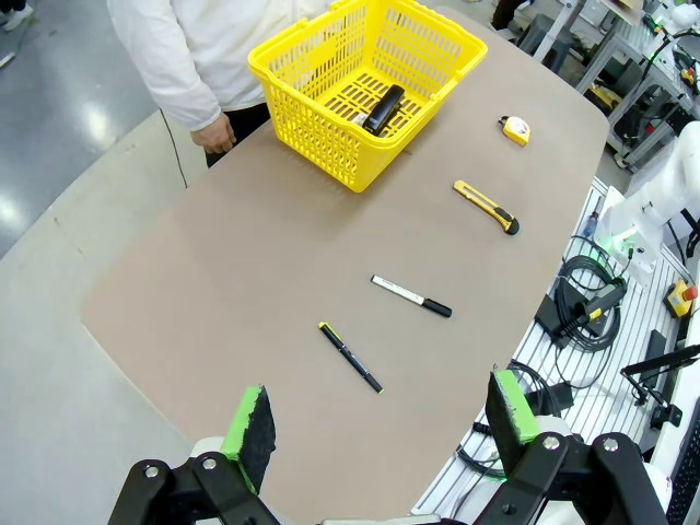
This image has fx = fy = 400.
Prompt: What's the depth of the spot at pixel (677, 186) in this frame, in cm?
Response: 64.7cm

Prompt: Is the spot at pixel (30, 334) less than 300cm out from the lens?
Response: yep

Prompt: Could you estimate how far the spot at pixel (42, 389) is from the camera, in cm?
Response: 120.5cm

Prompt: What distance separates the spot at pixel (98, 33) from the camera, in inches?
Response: 77.2in

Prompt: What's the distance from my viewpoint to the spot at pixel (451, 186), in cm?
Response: 69.7cm

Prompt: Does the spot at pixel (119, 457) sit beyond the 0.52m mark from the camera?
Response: yep

